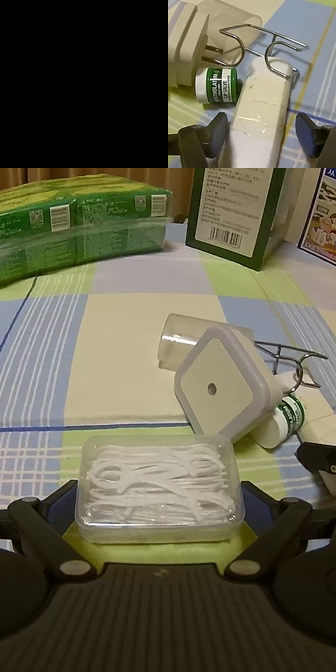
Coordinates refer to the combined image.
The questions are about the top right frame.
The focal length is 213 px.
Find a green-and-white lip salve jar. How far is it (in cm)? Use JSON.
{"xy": [217, 85], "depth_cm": 16.4}
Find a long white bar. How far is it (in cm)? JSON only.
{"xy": [259, 120], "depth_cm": 15.1}
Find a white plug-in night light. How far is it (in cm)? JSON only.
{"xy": [183, 52], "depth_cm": 14.9}
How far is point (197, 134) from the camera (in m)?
0.094
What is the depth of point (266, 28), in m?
0.246
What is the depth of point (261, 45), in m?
0.227
